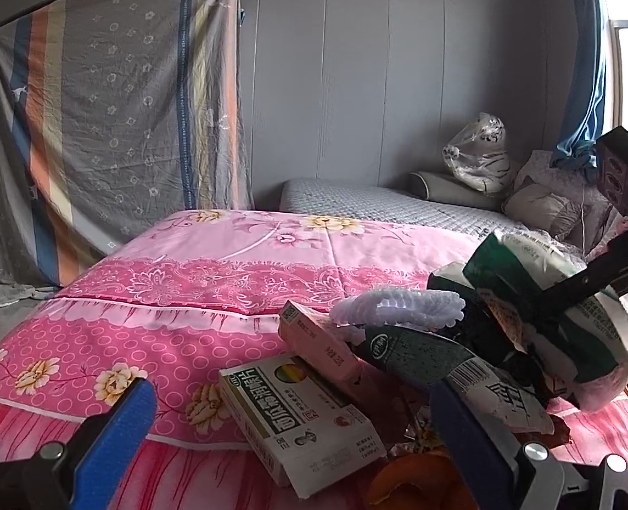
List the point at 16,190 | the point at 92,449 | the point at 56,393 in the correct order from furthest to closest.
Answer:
the point at 16,190, the point at 56,393, the point at 92,449

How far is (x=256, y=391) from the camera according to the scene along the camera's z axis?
213 mm

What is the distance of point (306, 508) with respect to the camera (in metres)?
0.150

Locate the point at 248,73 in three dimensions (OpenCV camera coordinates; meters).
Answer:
(-0.371, -1.089, 1.775)

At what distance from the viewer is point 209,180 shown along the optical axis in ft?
4.794

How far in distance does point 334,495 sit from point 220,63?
1572 millimetres

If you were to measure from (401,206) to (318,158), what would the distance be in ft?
2.182

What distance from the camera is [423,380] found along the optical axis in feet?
0.620

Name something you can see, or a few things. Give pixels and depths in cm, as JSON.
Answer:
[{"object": "medicine box", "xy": [300, 426], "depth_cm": 18.5}, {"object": "orange peel", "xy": [426, 507], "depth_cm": 12.8}]

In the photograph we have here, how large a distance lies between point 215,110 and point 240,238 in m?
1.045

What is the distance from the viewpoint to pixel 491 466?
0.206ft

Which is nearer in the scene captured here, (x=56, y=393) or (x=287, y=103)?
(x=56, y=393)

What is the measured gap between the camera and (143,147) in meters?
1.357

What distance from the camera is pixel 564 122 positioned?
1.528 metres

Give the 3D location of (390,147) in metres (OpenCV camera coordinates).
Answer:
(0.488, -0.690, 2.053)

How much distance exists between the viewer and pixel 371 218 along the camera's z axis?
1241 millimetres

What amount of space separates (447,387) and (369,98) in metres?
2.112

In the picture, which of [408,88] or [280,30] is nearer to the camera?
[280,30]
